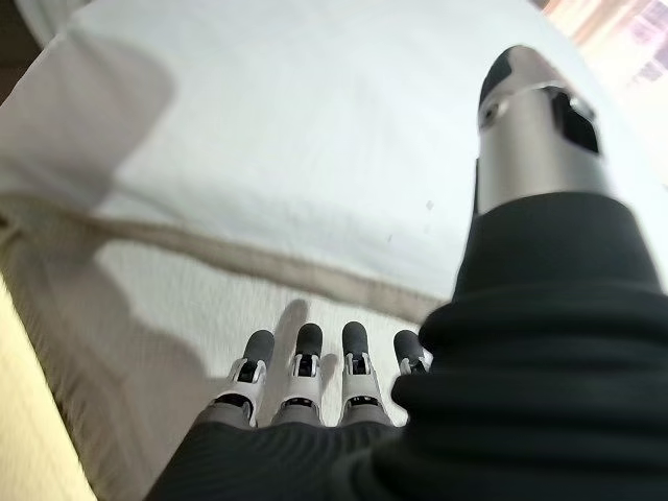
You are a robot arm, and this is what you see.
1. How far away does the surface at column 61, row 273 sit from the point where this was shot, in m? Just the number.
0.319
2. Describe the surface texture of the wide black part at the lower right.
It has thick, rounded ridges running across it, like a bellows.
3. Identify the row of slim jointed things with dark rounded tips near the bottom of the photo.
They are the fingers of a robotic hand.
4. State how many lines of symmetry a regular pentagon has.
A regular pentagon has five lines of symmetry.
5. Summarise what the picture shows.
A robotic hand with dark-tipped fingers and a ridged black sleeve is held over white fabric-like surfaces divided by a beige-brown strip, with shadows on the left.
